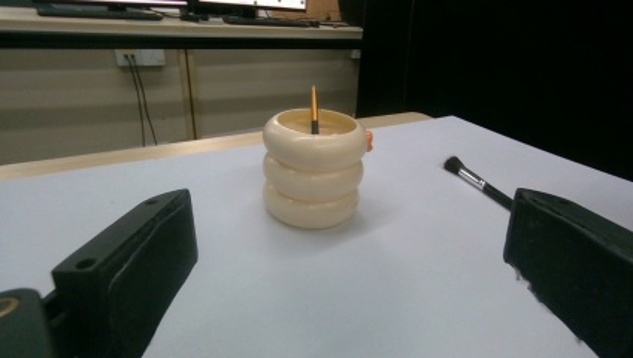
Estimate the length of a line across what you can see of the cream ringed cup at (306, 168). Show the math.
True size ~ 9.3 cm
Edges: (263, 168), (360, 168)
Apparent size = 360 - 263 = 97 px
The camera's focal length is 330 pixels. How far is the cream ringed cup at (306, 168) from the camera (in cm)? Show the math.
Depth = focal length * true size / apparent size = 330 * 9.3 / 97 = 31.6 cm
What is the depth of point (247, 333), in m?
0.219
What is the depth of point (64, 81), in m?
1.175
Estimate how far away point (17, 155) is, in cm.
119.1
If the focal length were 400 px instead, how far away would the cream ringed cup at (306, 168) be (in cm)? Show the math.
Depth = focal length * true size / apparent size = 400 * 9.3 / 97 = 38.4 cm
